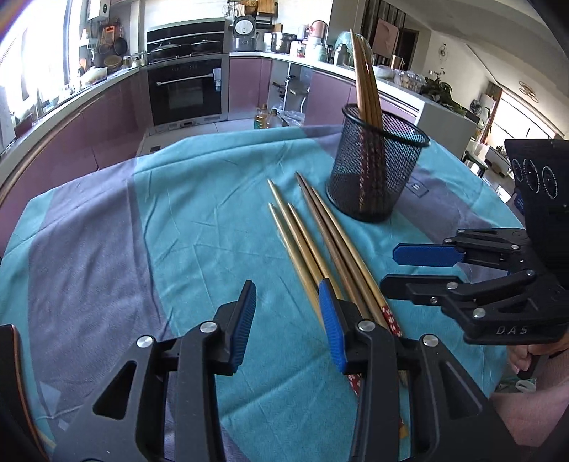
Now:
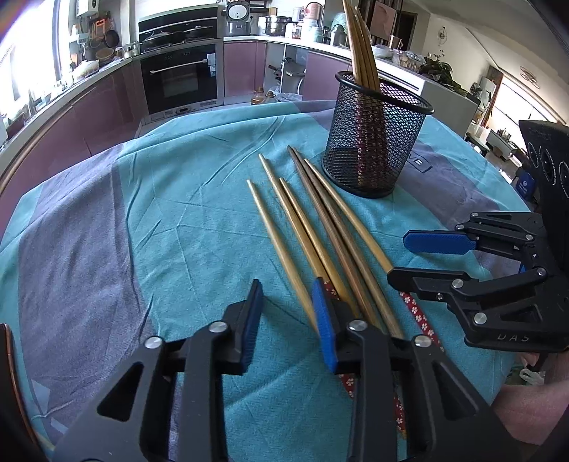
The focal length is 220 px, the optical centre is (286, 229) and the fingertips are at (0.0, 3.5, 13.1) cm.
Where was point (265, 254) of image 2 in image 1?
[276, 273]
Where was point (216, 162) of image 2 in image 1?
[229, 185]
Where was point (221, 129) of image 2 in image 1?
[233, 152]
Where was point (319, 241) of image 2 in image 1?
[324, 262]
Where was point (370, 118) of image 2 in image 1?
[371, 151]
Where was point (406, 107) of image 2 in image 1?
[404, 142]
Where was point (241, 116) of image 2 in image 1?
[251, 140]
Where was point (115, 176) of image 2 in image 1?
[131, 192]
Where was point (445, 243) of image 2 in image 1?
[434, 255]
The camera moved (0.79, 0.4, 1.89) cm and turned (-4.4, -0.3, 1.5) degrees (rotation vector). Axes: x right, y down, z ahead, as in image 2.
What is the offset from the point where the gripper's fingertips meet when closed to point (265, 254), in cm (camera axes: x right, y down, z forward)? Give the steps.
Match in image 1: (276, 273)
Lens distortion: too large to triangulate
Depth by eye ~ 14.5 cm
Right of the camera = (x - centre x) * depth / focal length = (265 - 286) * 14.5 / 220 = -1.4 cm
Down from the camera = (y - centre y) * depth / focal length = (254 - 229) * 14.5 / 220 = 1.6 cm
Offset = (right, down, depth) - fingertips = (-1.4, 1.6, 14.5) - (0.0, 3.5, 13.1) = (-1.4, -1.9, 1.4) cm
Would the fingertips close on that exact spot? no
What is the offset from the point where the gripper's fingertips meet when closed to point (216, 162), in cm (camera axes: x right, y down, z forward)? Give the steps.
Match in image 1: (229, 185)
Lens distortion: too large to triangulate
Depth by eye ~ 20.0 cm
Right of the camera ~ -6.9 cm
Down from the camera ~ -6.5 cm
Offset = (right, down, depth) - fingertips = (-6.9, -6.5, 20.0) - (0.0, 3.5, 13.1) = (-6.9, -10.0, 6.9) cm
Would the fingertips close on that exact spot? no
